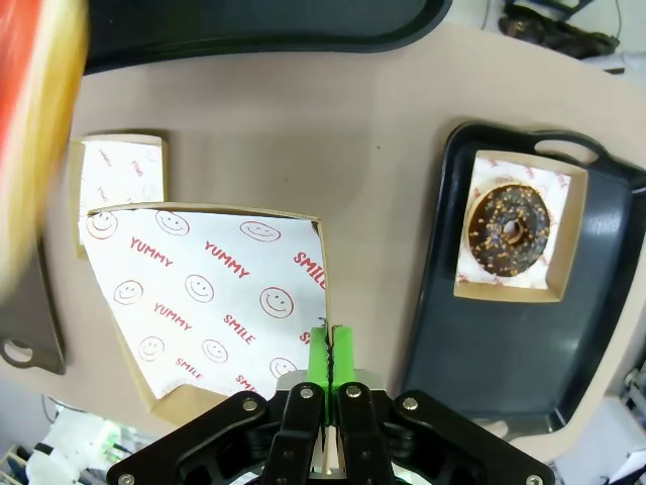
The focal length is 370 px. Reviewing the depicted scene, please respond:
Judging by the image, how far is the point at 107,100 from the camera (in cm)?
33.9

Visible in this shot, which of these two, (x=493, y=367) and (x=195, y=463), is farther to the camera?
(x=493, y=367)

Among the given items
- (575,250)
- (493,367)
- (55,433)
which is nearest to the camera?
(575,250)

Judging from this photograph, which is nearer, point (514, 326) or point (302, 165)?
point (302, 165)

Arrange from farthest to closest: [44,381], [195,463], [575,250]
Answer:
[44,381] → [575,250] → [195,463]

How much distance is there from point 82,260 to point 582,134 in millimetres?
618

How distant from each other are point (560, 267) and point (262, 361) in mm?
331

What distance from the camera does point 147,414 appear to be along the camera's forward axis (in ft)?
1.593

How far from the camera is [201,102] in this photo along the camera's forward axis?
33.8 centimetres

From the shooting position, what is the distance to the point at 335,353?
137mm

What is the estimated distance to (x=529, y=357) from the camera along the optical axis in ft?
1.336

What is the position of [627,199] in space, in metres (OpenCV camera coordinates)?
(0.371, -0.063, 0.336)

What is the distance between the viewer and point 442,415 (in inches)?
4.00

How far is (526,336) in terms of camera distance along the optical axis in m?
0.397

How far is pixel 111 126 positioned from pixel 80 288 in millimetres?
222

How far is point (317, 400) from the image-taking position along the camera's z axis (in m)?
0.108

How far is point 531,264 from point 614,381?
1942 mm

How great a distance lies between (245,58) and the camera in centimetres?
32.2

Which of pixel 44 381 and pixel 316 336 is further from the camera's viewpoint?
pixel 44 381

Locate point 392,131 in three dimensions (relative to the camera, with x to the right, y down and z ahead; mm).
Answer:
(66, -115, 339)

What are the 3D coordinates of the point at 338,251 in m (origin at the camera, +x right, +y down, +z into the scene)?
(0.015, 0.000, 0.381)

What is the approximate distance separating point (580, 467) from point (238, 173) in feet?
7.126

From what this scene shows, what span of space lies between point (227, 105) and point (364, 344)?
301 mm
